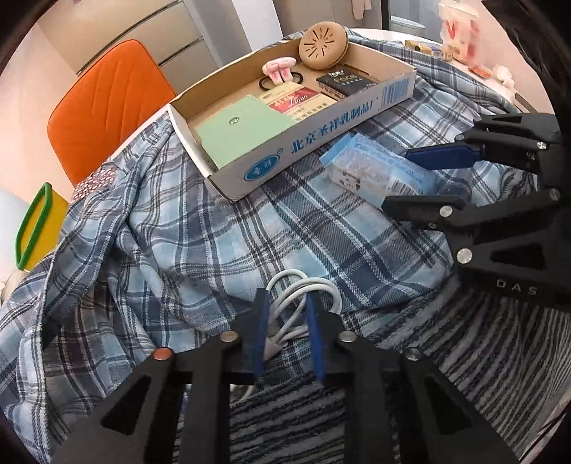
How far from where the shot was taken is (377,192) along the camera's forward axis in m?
0.14

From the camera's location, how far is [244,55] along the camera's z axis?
0.94 m

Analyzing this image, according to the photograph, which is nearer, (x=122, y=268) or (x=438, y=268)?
(x=438, y=268)

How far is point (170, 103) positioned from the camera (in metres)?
0.21

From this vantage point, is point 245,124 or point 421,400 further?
point 245,124

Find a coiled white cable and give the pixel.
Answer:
(300, 303)

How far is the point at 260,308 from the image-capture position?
0.10 m

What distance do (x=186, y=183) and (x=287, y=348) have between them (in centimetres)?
17.8

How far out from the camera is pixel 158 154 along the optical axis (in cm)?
24.4

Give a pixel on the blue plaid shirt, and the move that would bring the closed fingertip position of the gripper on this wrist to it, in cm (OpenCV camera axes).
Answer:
(178, 228), offset (-9.6, -4.3, 5.3)

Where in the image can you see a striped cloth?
(464, 357)

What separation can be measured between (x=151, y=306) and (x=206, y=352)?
129 mm

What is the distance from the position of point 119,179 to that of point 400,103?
372mm

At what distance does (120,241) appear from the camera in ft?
0.54

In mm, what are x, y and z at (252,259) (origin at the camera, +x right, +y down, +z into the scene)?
(-22, 15, 154)

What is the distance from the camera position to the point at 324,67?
0.23 meters

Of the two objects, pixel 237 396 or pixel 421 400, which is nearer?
pixel 421 400

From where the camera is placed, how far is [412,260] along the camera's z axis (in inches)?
5.02

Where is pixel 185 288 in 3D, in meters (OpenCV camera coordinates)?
(-0.075, 0.038, 0.152)

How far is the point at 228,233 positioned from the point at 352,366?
13.3 centimetres
